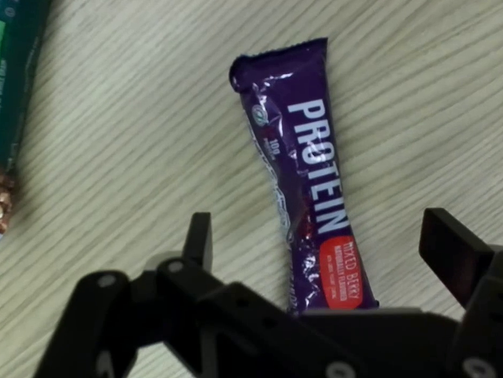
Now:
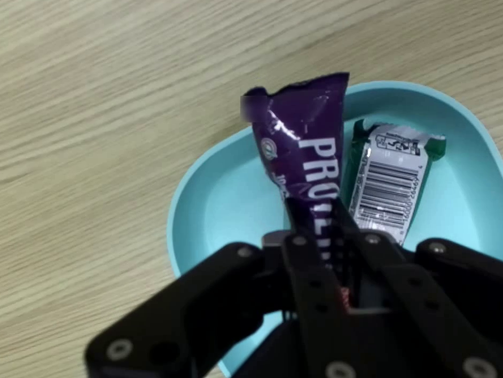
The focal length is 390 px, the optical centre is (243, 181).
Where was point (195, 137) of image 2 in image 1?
out of view
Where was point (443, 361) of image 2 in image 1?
on the gripper
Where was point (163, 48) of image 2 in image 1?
out of view
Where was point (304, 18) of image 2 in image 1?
out of view
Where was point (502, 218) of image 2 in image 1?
out of view
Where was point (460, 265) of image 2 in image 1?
on the gripper
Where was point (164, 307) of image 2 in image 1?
on the gripper
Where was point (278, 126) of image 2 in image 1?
moved
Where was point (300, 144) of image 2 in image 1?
moved
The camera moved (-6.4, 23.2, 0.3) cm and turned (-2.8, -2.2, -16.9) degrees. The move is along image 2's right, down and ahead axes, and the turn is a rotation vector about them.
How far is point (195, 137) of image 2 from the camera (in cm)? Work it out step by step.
In image 1: out of view, so can't triangulate
Depth ≈ 24.2 cm
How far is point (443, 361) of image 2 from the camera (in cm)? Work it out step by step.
In image 1: it moves with the camera, so can't triangulate
Depth ≈ 7.1 cm
